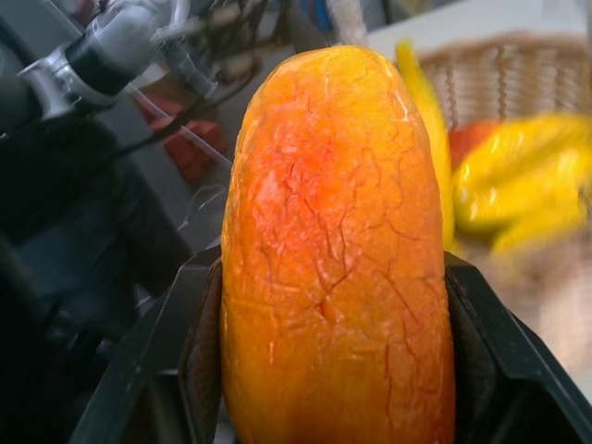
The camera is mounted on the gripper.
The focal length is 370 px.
Looking at this photo, is the mango @ 339,259 farther from the camera than the spot at 339,49? Yes or no?
No.
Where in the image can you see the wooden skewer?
No wooden skewer in view.
In three-dimensional space, how far apart are the spot at 570,120 and the spot at 553,207? Answer in centimetres. Digits only.
7
I want to know how far the spot at 317,374 is from the spot at 251,149. Answer in centimetres. Digits only.
4
